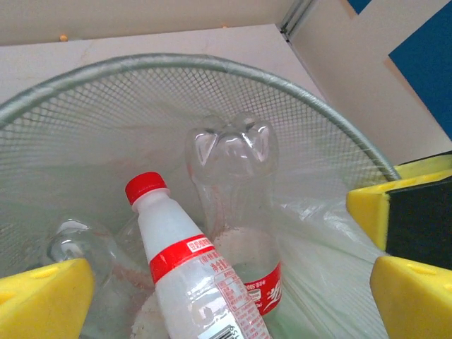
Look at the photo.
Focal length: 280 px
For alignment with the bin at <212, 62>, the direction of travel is left.
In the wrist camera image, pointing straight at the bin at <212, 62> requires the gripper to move up.
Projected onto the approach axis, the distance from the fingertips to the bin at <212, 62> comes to 10.8cm.
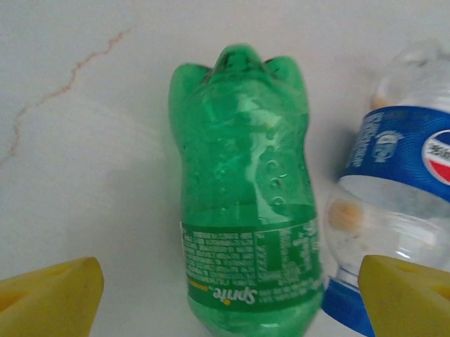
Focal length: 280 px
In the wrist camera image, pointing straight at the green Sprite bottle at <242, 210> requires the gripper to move up.
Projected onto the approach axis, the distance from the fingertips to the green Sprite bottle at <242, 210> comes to 1.3cm.
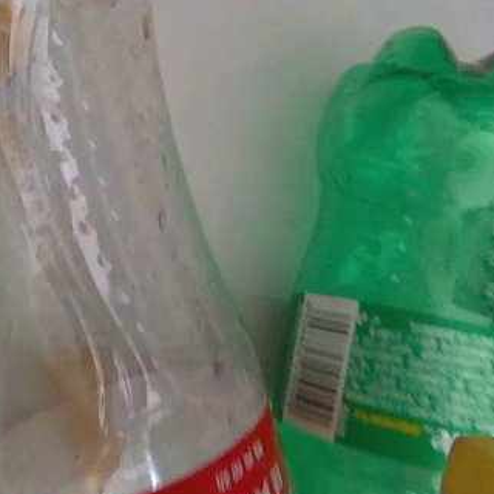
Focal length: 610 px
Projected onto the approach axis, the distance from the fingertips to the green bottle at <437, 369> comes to 3.1cm.
